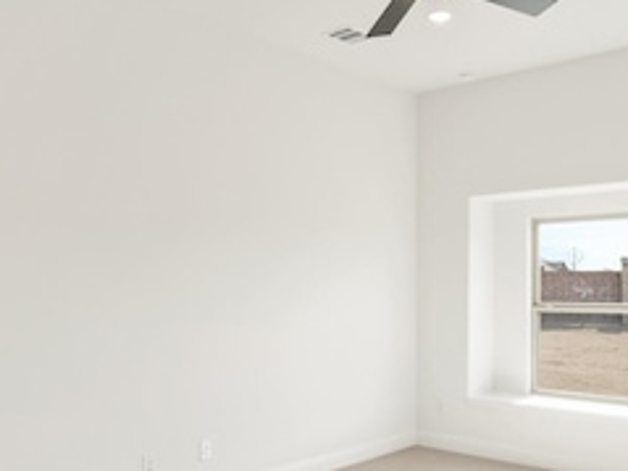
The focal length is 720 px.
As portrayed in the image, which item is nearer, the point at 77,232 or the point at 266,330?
the point at 77,232

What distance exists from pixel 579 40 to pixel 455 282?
7.01 feet

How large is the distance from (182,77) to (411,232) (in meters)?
2.58

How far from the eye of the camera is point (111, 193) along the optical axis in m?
4.11

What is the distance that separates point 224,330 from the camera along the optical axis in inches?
184

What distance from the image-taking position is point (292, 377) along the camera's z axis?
16.7 feet

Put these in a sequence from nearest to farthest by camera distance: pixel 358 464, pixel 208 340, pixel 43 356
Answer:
pixel 43 356
pixel 208 340
pixel 358 464

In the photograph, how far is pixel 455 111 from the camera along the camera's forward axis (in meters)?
6.06

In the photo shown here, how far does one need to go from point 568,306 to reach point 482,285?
0.73 meters

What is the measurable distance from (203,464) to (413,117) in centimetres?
347

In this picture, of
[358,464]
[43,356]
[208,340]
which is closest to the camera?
[43,356]

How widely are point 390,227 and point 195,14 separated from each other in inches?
95.0

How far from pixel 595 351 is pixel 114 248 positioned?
12.7ft

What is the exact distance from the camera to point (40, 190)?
380 centimetres

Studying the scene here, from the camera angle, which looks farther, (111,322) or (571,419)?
(571,419)

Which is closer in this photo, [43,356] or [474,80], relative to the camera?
[43,356]

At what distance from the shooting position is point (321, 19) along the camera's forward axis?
4.58m

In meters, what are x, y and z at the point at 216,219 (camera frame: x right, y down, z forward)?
(-0.62, -0.09, 4.66)

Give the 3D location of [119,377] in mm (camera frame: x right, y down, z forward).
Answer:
(-1097, 817, 4061)

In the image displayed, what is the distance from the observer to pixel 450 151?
239 inches

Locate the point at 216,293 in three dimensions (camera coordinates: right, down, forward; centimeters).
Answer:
(-62, 39, 463)

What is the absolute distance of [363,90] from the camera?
5.86 metres

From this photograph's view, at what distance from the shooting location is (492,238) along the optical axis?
246 inches
